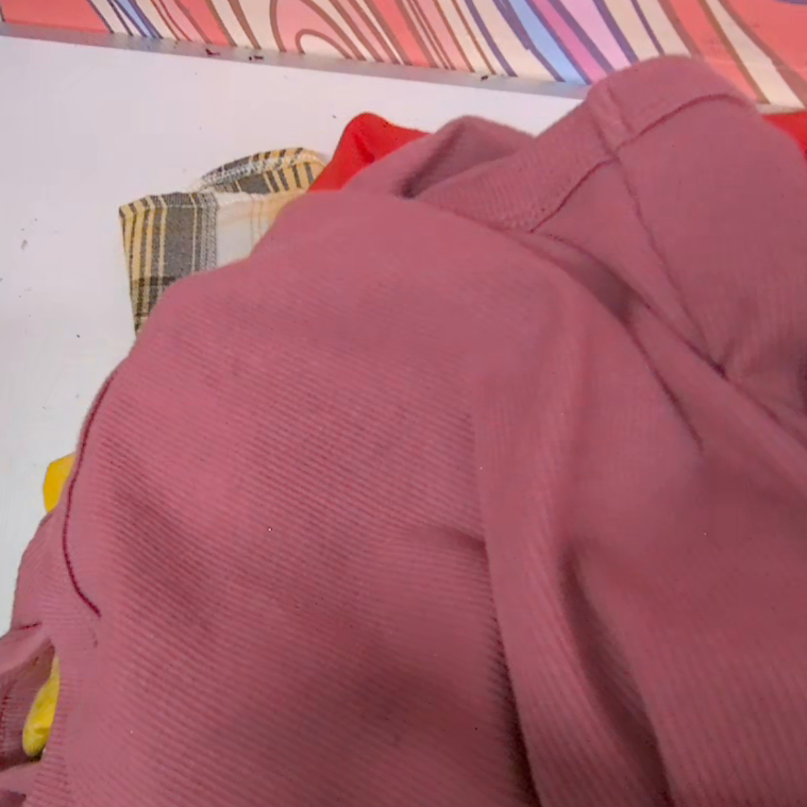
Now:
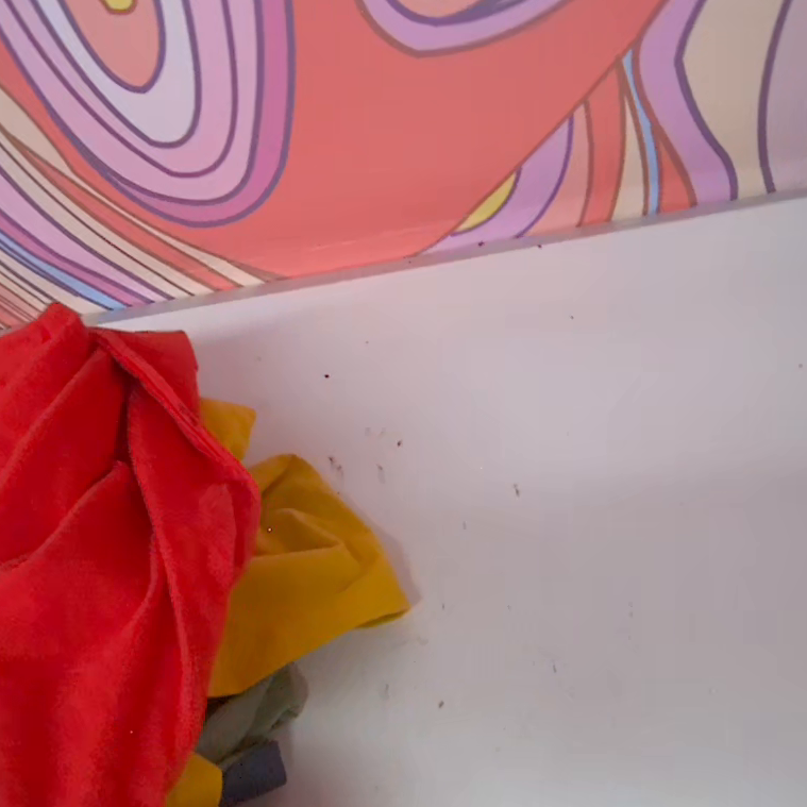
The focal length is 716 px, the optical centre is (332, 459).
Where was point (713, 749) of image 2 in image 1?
out of view
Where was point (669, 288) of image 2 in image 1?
out of view
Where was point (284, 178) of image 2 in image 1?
out of view
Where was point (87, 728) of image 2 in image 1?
out of view
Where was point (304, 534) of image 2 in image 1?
out of view
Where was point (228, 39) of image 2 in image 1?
out of view
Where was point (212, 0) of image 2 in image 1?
out of view
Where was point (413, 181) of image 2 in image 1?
out of view
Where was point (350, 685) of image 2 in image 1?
out of view
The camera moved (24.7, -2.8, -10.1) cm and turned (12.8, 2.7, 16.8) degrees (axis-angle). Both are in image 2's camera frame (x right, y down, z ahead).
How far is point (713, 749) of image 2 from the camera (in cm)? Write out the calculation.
Match in image 1: out of view, so can't triangulate
Estimated depth ≈ 27.6 cm
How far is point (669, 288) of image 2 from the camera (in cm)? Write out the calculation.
Match in image 1: out of view, so can't triangulate
Estimated depth ≈ 41.9 cm
